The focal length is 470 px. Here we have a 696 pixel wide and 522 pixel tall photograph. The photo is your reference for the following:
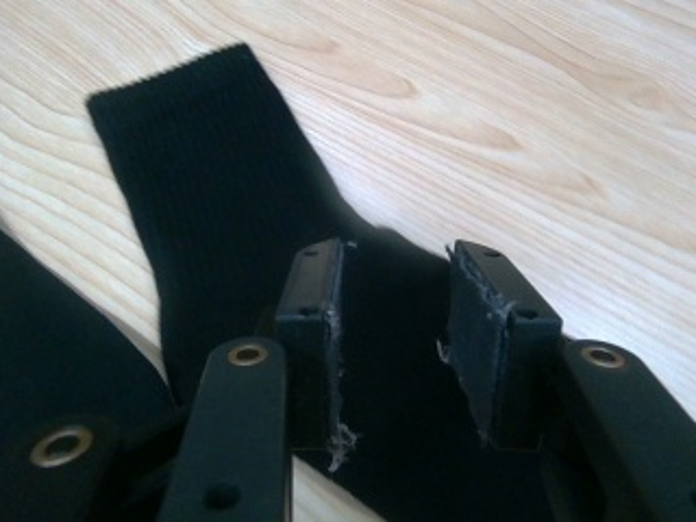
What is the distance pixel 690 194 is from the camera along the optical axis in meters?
0.193

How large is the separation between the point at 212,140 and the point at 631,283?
0.172m

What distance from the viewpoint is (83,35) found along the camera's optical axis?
0.210 metres

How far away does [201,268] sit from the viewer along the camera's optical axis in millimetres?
170

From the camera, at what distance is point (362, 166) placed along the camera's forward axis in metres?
0.190

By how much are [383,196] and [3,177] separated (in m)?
0.147

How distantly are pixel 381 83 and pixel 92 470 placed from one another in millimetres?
190

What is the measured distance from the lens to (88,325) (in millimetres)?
158

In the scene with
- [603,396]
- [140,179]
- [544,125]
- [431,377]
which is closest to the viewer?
[603,396]

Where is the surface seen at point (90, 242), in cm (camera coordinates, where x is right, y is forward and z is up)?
(-9.4, 17.2, 0.7)

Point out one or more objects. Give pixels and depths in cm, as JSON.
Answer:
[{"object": "sock", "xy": [216, 196], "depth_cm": 18.1}]

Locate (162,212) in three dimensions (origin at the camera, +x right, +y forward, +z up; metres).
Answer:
(-0.070, 0.178, 0.018)

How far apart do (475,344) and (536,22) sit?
0.665 feet

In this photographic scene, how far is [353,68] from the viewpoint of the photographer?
0.210m

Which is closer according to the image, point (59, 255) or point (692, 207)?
point (59, 255)

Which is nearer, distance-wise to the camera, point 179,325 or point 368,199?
point 179,325

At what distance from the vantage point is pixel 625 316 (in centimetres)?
17.0

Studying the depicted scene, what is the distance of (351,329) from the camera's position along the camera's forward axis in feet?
0.531
